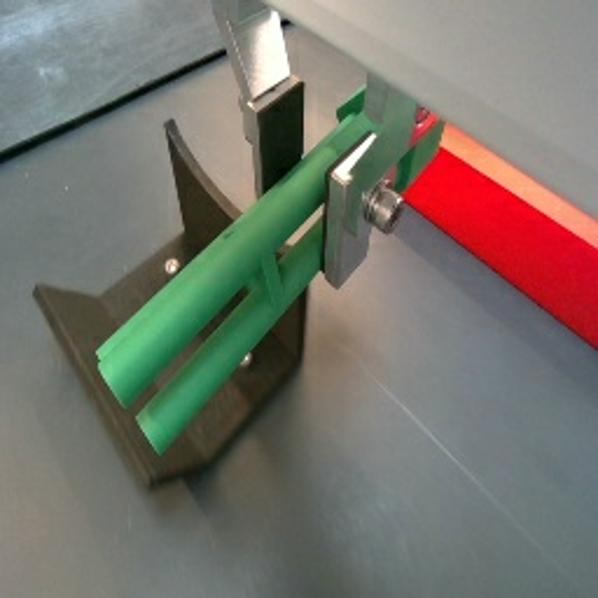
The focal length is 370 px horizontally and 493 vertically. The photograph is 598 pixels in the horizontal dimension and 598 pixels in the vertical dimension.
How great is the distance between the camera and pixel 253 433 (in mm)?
209

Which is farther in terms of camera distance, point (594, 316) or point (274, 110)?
point (594, 316)

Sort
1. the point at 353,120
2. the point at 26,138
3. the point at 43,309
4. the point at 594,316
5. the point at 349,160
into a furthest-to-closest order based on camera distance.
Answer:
1. the point at 26,138
2. the point at 594,316
3. the point at 43,309
4. the point at 353,120
5. the point at 349,160

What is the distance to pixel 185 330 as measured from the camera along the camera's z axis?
10.8 cm

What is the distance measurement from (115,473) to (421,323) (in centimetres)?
20.1

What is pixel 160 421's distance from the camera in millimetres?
116

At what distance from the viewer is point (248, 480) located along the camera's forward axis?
196mm

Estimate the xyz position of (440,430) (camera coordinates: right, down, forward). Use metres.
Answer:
(0.087, 0.058, 0.213)

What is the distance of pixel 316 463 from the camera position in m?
0.20

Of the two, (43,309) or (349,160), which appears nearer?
(349,160)

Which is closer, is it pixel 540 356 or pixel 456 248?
pixel 540 356

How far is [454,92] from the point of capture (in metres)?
0.07

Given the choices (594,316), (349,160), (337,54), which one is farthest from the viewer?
(337,54)

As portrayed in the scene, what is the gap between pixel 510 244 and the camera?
0.26 metres

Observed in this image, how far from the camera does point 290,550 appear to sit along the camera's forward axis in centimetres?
18.0

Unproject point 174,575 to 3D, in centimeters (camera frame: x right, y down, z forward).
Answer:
(-5.7, 10.0, 17.3)

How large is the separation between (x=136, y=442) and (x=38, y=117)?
28.4 centimetres

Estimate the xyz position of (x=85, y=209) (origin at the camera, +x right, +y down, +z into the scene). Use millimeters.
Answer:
(-168, -55, 294)

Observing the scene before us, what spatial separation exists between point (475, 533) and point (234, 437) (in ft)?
0.43

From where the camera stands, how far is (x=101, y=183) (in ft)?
1.02

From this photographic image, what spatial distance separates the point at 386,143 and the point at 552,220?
0.582 feet

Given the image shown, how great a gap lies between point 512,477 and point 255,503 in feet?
0.47

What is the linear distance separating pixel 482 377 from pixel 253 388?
0.477 ft
